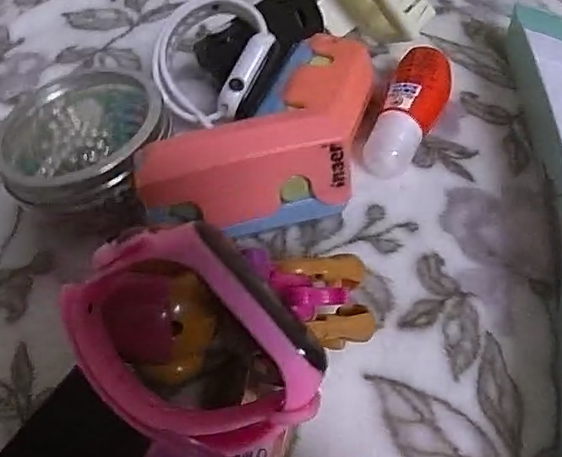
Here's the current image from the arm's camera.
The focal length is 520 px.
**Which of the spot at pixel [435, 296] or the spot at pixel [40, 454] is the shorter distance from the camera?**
The spot at pixel [40, 454]

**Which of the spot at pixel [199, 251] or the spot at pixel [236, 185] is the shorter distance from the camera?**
The spot at pixel [199, 251]

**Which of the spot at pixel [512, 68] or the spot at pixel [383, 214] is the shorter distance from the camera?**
The spot at pixel [383, 214]

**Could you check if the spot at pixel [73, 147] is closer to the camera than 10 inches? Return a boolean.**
True

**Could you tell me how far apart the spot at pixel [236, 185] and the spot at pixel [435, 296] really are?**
~3.0 inches

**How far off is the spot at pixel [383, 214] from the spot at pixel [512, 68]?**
~5.1 inches

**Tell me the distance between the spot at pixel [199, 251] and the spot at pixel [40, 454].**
~2.7 inches

